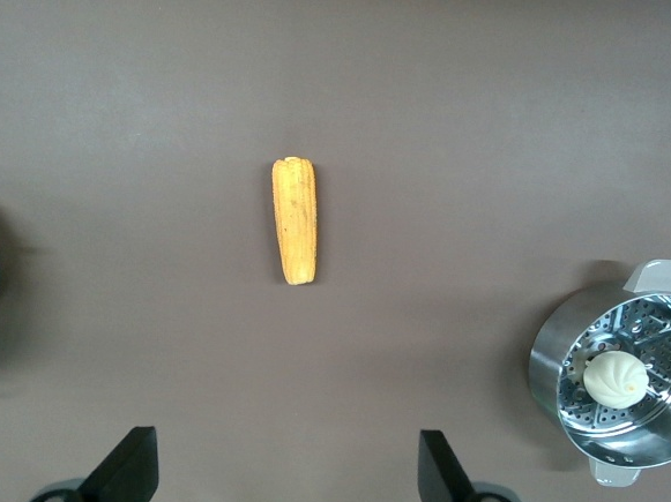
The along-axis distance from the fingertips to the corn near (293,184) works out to 38cm.
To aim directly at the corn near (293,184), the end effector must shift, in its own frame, up.
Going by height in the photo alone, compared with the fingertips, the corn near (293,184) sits higher.
